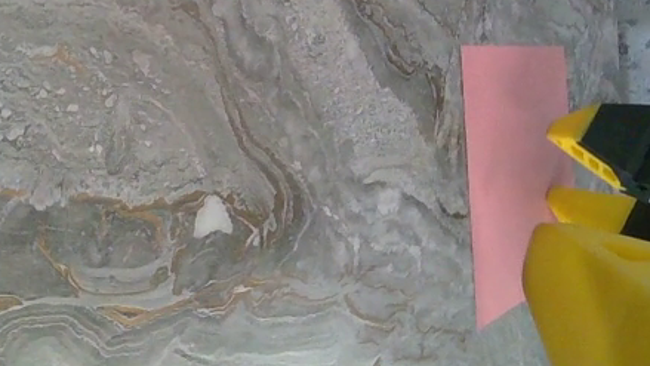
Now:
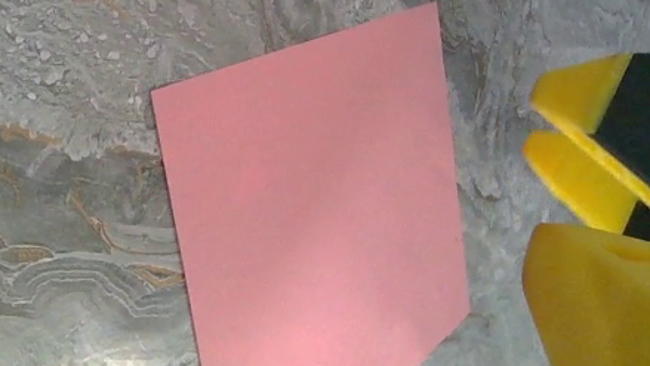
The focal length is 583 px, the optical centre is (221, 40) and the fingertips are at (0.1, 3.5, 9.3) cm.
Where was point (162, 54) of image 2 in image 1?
[119, 102]
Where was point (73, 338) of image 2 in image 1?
out of view
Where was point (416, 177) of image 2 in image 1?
[380, 200]
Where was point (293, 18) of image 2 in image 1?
[247, 58]
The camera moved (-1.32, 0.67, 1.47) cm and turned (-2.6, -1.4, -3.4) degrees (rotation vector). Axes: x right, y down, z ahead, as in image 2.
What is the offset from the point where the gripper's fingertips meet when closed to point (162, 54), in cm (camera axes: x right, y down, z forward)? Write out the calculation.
Same point in image 1: (119, 102)
Lens distortion: small
With the camera's turn undone = (119, 102) rotated by (2.6, 1.4, 3.4) degrees = (131, 69)
Disparity in x = 131 - 162 = -31 px
Pixels from centre = 131 - 221 = -90 px
Depth = (focal length * move right - pixels from centre * move ahead) / disparity = (583 * (-1.32) - (-90) * 1.47) / (-31) = (-769.56 - (-132.3)) / (-31) = -637.26 / (-31) = 20.6 cm
Right of the camera = (x - centre x) * depth / focal length = (162 - 221) * 20.6 / 583 = -2.1 cm
Down from the camera = (y - centre y) * depth / focal length = (54 - 40) * 20.6 / 583 = 0.5 cm
From the fingertips = (right, down, depth) - fingertips = (-2.1, 0.5, 20.6) - (0.1, 3.5, 9.3) = (-2.2, -3.0, 11.3) cm
Between the fingers? no
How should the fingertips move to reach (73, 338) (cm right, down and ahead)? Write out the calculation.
Same point in image 1: out of view, so can't triangulate
Estimated depth ≈ 19.1 cm
Right of the camera = (x - centre x) * depth / focal length = (73 - 221) * 19.1 / 583 = -4.8 cm
Down from the camera = (y - centre y) * depth / focal length = (338 - 40) * 19.1 / 583 = 9.8 cm
From the fingertips = (right, down, depth) - fingertips = (-4.8, 9.8, 19.1) - (0.1, 3.5, 9.3) = (-4.9, 6.3, 9.8) cm
Between the fingers? no
